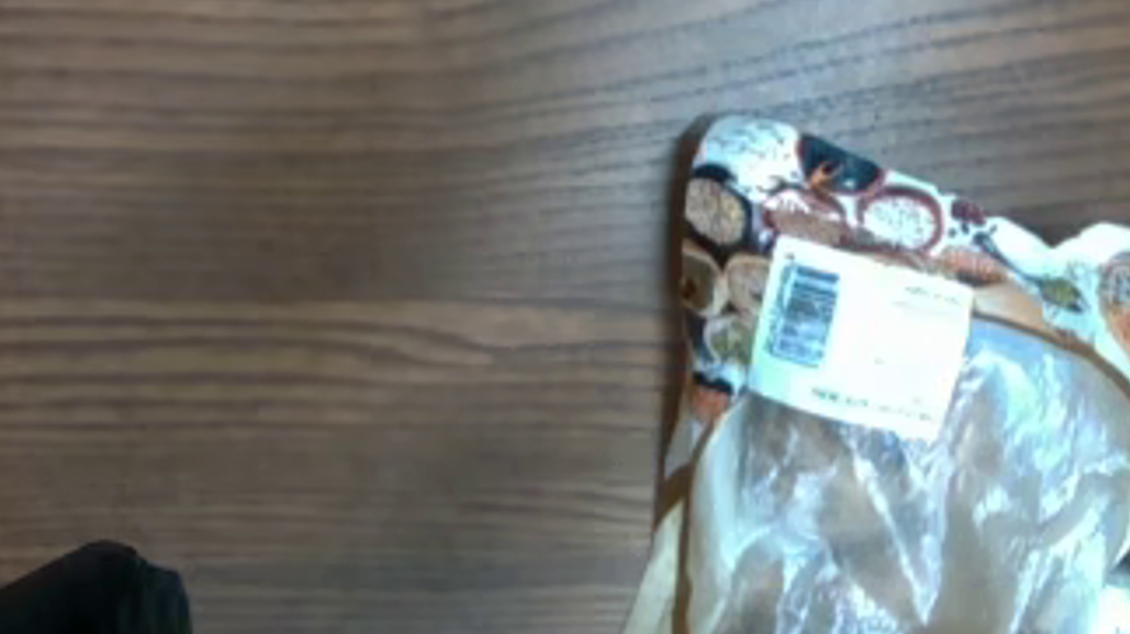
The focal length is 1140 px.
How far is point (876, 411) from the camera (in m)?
0.273
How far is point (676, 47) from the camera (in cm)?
31.0
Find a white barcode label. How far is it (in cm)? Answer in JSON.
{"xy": [865, 320], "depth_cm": 27.1}
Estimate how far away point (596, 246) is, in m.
0.310
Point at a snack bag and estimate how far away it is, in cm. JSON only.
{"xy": [967, 387], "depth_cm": 27.2}
